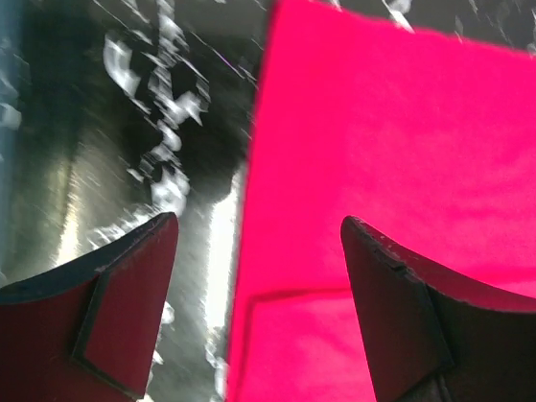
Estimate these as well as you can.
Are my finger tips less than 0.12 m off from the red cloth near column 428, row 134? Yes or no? No.
